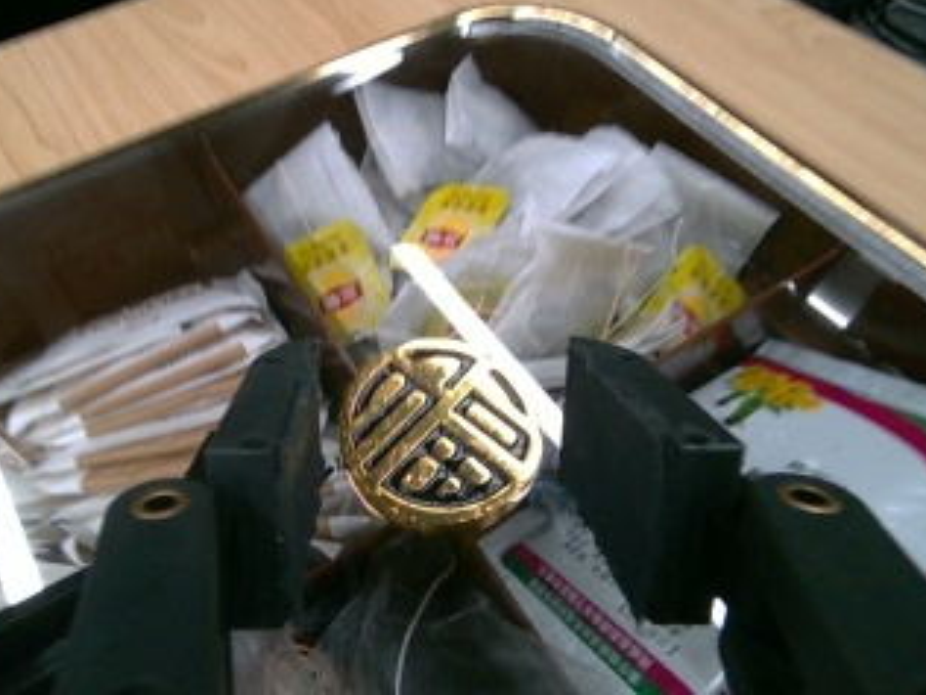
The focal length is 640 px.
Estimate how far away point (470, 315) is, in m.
0.158
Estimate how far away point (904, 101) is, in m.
0.271
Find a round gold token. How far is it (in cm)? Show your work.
Position in the image: (438, 432)
Edge pixels: (341, 435), (537, 435)
Size in pixels = 537 - 341 = 196 px
Actual size ≈ 2.8 cm
Depth = focal length · actual size / size in pixels = 640 · 2.8 / 196 = 9.1 cm
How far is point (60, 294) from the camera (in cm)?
19.3
